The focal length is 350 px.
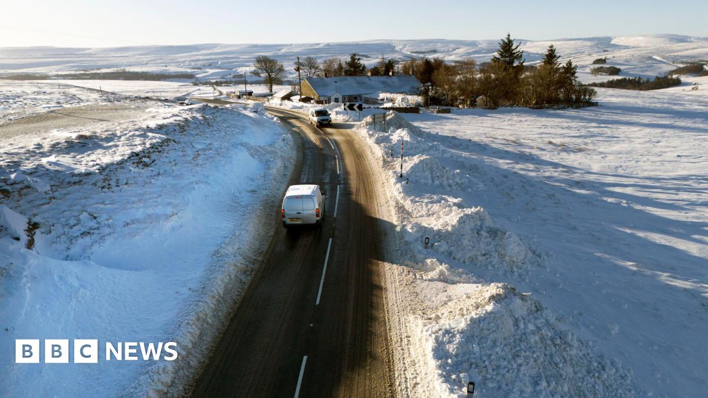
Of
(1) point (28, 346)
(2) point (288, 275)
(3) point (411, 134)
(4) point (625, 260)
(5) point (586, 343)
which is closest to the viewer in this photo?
(1) point (28, 346)

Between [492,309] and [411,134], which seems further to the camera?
[411,134]

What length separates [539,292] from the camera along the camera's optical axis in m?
12.3

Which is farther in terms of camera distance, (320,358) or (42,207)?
(42,207)

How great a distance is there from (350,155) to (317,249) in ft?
45.4

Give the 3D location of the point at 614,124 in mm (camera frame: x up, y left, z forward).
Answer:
(10026, -34854, 46406)

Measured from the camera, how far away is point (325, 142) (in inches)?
1212

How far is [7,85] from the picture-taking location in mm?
46344

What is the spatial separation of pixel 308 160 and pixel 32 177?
15543 millimetres

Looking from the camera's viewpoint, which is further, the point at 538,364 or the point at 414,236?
the point at 414,236

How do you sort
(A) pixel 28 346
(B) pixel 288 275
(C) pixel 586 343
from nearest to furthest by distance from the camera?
(A) pixel 28 346 → (C) pixel 586 343 → (B) pixel 288 275

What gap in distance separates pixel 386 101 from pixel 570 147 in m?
39.1

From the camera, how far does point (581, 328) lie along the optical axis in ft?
34.8

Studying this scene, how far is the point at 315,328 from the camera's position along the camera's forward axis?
31.7ft

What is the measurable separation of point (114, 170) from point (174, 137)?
283 inches

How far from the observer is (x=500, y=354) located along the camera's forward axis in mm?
8195

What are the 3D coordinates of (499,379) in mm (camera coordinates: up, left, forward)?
(-4028, -3245, 7738)

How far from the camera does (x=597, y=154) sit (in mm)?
32469

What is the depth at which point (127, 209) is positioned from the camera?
42.3ft

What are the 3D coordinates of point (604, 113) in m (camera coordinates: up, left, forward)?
(13.25, -38.79, 53.72)

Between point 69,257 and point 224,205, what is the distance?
6.67 m

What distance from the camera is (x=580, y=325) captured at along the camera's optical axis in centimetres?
1079

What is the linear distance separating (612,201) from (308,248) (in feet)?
64.6
